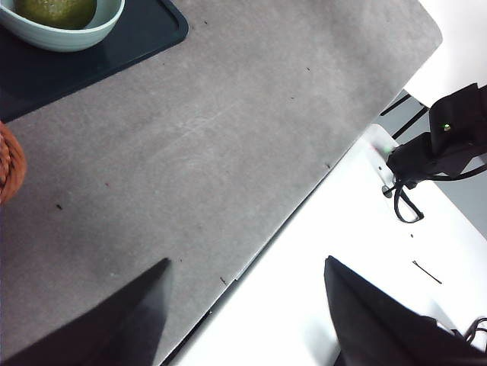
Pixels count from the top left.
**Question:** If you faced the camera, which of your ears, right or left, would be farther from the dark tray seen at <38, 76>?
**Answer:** left

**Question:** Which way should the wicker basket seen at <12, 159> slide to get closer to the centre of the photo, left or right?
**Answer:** right

